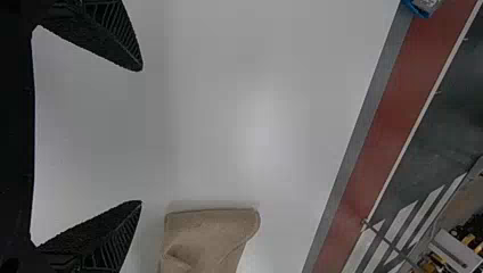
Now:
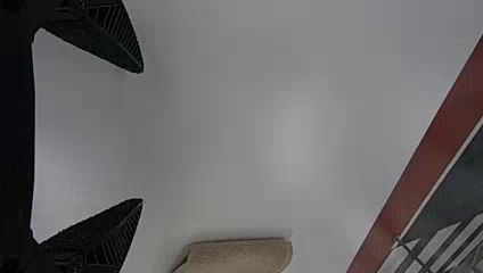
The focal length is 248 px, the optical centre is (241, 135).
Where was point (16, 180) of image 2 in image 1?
on the gripper
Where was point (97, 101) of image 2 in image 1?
[62, 88]
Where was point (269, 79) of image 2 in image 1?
[216, 64]
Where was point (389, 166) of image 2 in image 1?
[333, 141]
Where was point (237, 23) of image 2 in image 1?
[182, 17]
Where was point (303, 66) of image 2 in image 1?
[244, 53]
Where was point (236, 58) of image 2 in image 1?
[185, 47]
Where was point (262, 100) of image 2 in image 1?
[212, 84]
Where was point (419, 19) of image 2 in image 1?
[337, 13]
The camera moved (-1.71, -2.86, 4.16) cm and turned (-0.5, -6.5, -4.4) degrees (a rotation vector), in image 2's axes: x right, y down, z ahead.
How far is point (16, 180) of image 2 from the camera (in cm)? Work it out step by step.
Match in image 1: it moves with the camera, so can't triangulate
Depth by eye ≈ 8.8 cm
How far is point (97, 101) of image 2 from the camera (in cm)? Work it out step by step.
Match in image 1: (62, 88)
Lens distortion: small
Without the rotation = (62, 88) rotated by (0.5, 6.5, 4.4) degrees = (105, 77)
Parallax in y = 77 − 101 = -24 px
Pixels from centre = 77 − 135 = -58 px
Depth = (focal length × move down − pixels from centre × move ahead) ÷ parallax = (248 × (-2.86) − (-58) × 4.16) ÷ (-24) = (-709.28 − (-241.28)) ÷ (-24) = -468 ÷ (-24) = 19.5 cm
